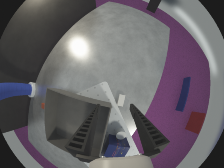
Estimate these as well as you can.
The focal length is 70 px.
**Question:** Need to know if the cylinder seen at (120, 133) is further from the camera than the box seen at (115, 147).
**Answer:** Yes

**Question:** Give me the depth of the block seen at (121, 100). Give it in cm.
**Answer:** 26.7

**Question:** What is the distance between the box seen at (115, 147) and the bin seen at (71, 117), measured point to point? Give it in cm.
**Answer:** 20.6

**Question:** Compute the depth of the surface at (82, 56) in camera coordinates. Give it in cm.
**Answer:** 29.7

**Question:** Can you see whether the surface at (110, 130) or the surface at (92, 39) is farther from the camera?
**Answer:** surface at (92, 39)

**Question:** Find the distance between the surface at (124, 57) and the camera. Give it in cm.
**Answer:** 30.2

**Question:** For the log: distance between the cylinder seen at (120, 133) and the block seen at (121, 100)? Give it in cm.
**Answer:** 12.7

